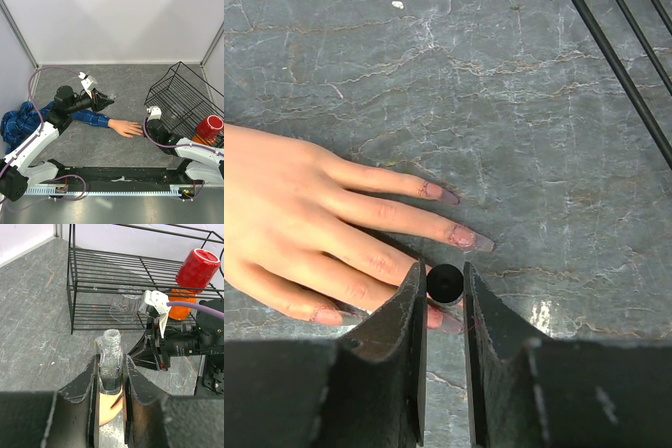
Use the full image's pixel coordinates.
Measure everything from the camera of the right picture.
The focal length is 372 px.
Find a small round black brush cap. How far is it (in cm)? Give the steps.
Position in the image: (447, 279)
Edge pixels: (445, 263), (445, 304)
Apparent size = 304 - 263 = 41 px
Actual size ≈ 1.5 cm
Depth = focal length × actual size / apparent size = 372 × 1.5 / 41 = 13.6 cm
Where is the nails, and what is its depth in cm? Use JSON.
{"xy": [468, 240], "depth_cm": 19.5}
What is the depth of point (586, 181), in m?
0.20
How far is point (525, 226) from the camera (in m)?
0.20
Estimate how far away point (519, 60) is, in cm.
21.3
